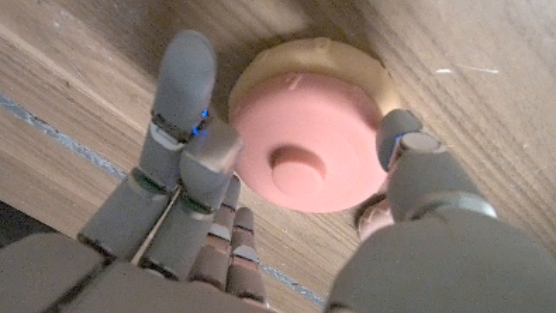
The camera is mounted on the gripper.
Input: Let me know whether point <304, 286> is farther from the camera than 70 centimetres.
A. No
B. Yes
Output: A.
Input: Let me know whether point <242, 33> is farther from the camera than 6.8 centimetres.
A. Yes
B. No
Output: A.
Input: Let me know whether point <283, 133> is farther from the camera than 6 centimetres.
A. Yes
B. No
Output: A.
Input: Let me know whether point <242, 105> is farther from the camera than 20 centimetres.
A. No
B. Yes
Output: A.
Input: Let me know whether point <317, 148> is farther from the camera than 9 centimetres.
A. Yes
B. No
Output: A.
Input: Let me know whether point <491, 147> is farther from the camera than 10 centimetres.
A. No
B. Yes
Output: B.
